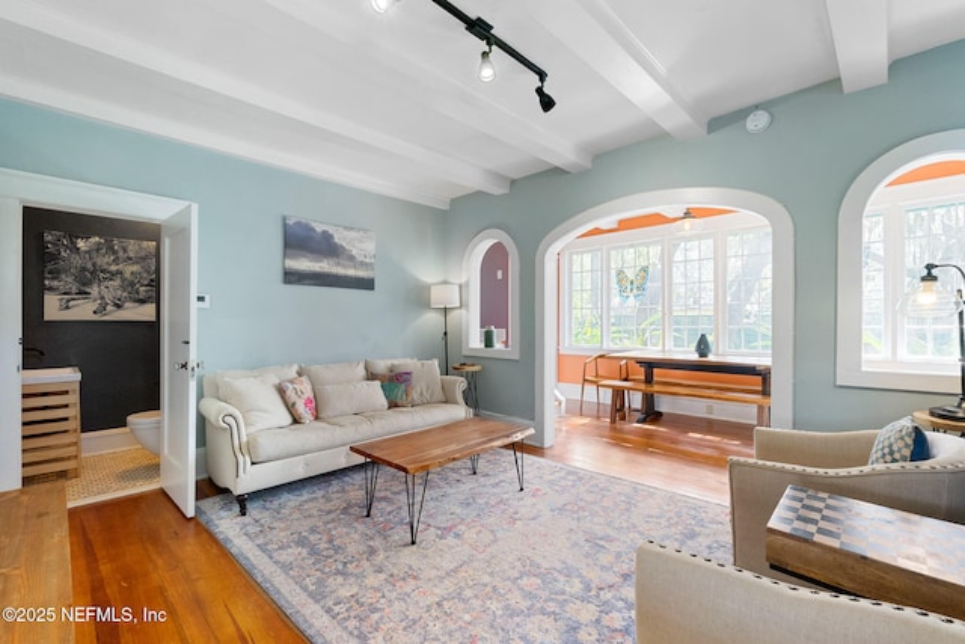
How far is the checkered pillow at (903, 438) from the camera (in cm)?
166.8
